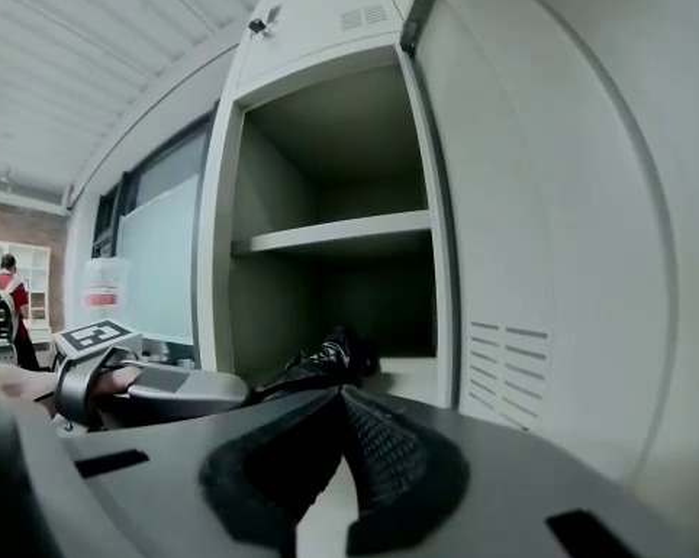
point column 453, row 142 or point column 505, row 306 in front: point column 505, row 306
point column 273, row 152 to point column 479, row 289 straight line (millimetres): 417
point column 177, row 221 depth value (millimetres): 1374
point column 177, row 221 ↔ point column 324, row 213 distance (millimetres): 1477
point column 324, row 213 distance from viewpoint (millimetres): 597
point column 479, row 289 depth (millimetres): 140
